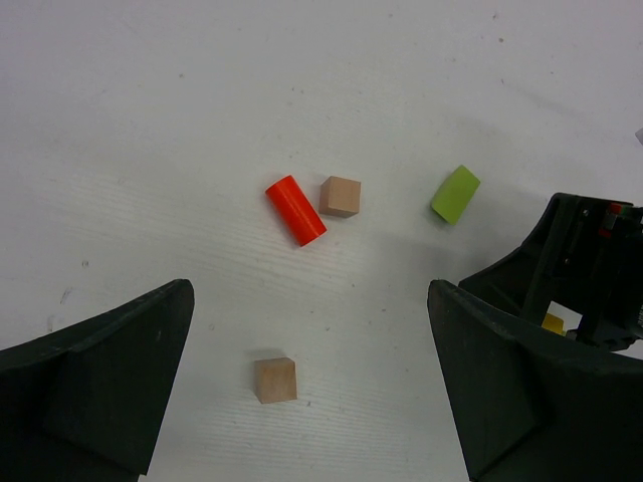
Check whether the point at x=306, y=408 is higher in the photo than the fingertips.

Nope.

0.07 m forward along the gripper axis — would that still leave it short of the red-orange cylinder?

yep

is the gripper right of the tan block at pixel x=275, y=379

yep

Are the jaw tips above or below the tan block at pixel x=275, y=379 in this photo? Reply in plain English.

In the photo, the jaw tips are above the tan block at pixel x=275, y=379.

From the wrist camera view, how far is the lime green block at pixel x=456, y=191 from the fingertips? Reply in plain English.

I estimate 0.236 m.

